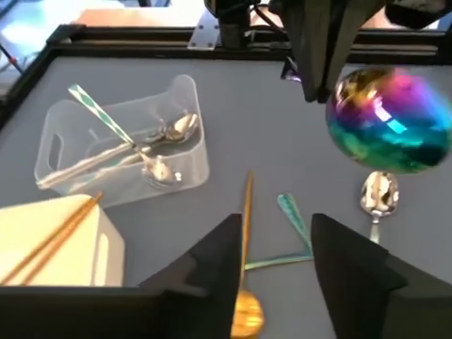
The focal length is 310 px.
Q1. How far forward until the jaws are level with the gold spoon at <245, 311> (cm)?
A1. About 14 cm.

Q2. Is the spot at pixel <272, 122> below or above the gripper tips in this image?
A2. The spot at pixel <272, 122> appears above the gripper tips in the image.

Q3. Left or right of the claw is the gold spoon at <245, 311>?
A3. Confirmed: left.

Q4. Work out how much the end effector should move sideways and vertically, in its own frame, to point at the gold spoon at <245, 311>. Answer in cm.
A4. You'd move 1 cm to the left and 18 cm down.

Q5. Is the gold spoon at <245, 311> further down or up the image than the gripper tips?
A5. The gold spoon at <245, 311> is further down in the image.

